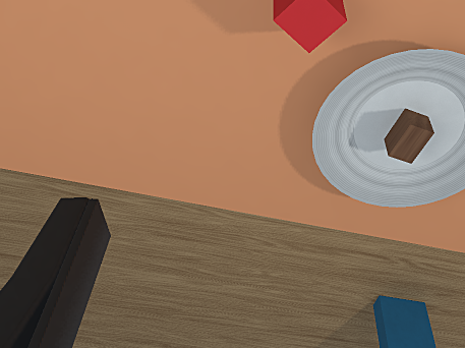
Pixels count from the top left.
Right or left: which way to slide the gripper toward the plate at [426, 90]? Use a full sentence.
To bring the tool in line with the plate, nudge it right.

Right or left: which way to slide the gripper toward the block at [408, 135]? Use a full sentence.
To bring the tool in line with the block at [408, 135], nudge it right.

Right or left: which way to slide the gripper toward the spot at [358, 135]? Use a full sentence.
To bring the tool in line with the spot at [358, 135], nudge it right.

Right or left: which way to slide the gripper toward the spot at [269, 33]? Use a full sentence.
To bring the tool in line with the spot at [269, 33], nudge it left.

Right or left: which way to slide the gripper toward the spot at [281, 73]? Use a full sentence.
To bring the tool in line with the spot at [281, 73], nudge it left.

